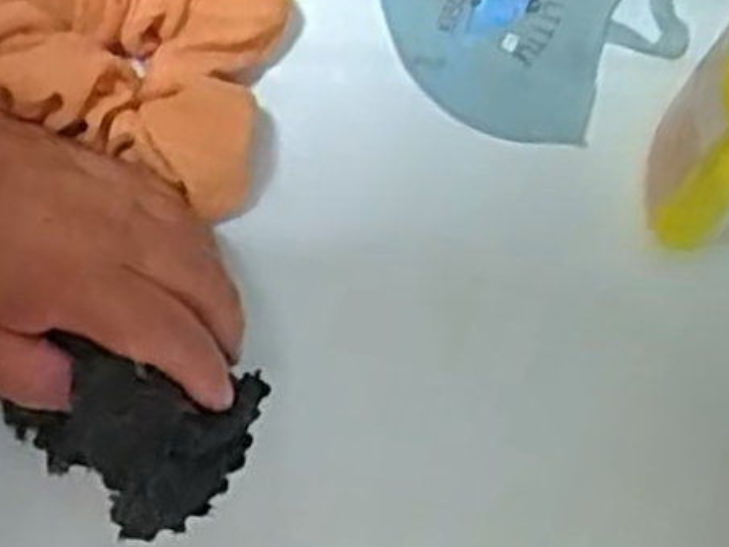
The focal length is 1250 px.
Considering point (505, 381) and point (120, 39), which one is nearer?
point (120, 39)

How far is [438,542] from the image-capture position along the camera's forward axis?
1.781ft

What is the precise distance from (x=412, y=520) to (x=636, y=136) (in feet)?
0.609

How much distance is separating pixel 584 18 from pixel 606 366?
0.140 m

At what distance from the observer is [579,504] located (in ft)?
1.736

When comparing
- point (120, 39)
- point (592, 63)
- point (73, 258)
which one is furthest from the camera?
point (592, 63)

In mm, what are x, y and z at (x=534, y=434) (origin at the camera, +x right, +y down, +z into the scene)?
(70, 67, 529)

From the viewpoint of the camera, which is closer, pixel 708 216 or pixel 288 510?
pixel 708 216

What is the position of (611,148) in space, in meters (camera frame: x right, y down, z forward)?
(0.098, -0.050, 0.506)

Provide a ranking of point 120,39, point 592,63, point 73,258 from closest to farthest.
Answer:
1. point 73,258
2. point 120,39
3. point 592,63

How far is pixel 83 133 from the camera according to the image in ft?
1.507

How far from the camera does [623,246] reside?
50.4 cm

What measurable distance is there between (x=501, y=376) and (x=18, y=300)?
8.31 inches

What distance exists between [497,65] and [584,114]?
0.040 metres

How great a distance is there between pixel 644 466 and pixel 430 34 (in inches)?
7.67

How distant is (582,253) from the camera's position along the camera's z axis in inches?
19.96

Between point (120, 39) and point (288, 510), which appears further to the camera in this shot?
point (288, 510)

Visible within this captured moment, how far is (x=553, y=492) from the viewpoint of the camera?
0.531 m

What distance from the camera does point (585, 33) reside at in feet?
1.668

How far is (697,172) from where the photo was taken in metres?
0.457

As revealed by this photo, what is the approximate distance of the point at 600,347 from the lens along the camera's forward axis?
51.5 cm

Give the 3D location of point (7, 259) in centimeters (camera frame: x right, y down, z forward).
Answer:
(-11.8, -0.4, 40.6)

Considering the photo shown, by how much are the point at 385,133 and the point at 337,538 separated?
0.578 feet
